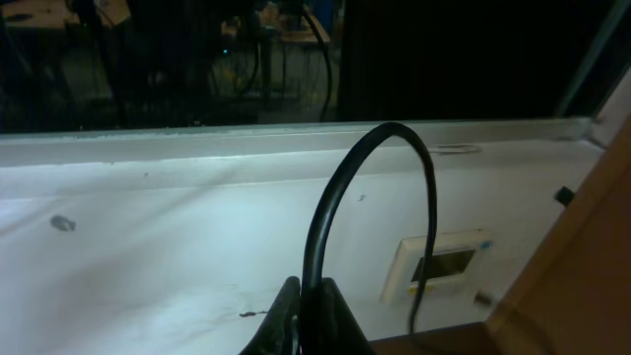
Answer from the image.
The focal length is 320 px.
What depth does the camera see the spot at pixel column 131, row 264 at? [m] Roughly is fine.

0.33

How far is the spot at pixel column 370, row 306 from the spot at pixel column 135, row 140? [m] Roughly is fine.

0.39

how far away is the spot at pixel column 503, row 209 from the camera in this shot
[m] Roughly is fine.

0.40

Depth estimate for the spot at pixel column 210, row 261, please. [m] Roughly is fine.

0.35

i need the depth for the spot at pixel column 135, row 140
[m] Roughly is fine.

0.30

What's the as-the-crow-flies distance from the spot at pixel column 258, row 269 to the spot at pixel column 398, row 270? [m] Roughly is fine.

0.18

